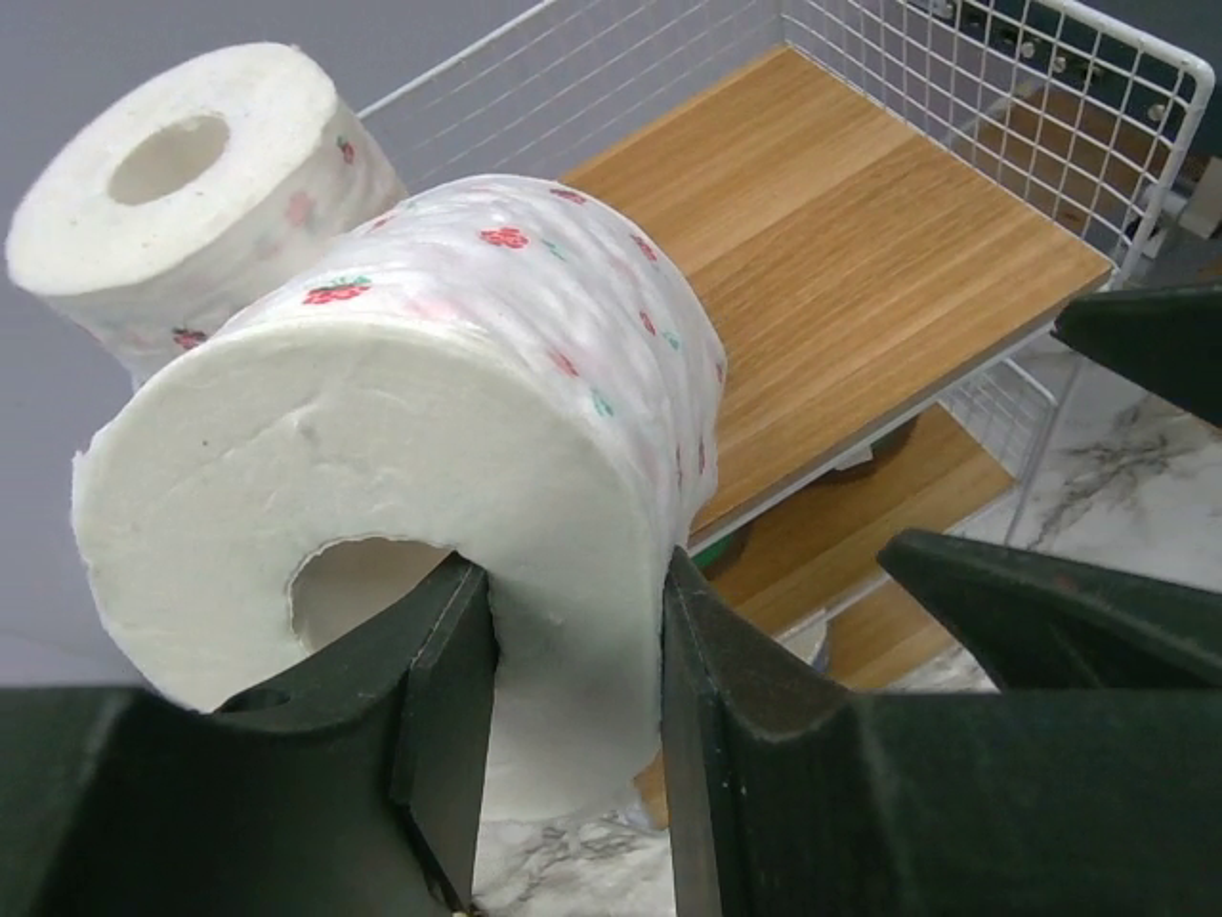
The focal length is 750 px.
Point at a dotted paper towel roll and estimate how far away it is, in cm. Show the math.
Location: (205, 190)
Edge pixels: (47, 302), (337, 94)
Size in the image = sqrt((337 - 47)^2 + (302 - 94)^2) = 357 px
Real size: about 9.7 cm
Distance from the camera = focal length * real size / size in the image = 750 * 9.7 / 357 = 20.4 cm
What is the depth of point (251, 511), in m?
0.115
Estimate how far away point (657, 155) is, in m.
0.334
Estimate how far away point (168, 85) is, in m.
0.240
